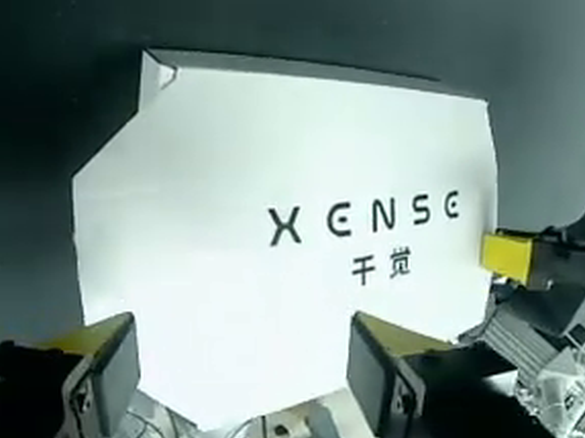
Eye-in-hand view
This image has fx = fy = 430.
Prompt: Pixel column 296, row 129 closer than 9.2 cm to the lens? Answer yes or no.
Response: No.

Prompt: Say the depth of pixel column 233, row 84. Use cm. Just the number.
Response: 15.9

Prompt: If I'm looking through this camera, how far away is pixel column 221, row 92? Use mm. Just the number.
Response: 157

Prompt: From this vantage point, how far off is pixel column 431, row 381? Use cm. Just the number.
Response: 7.7

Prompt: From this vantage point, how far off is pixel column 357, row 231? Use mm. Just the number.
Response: 199

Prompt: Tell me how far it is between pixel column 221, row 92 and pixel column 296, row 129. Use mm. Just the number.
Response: 36

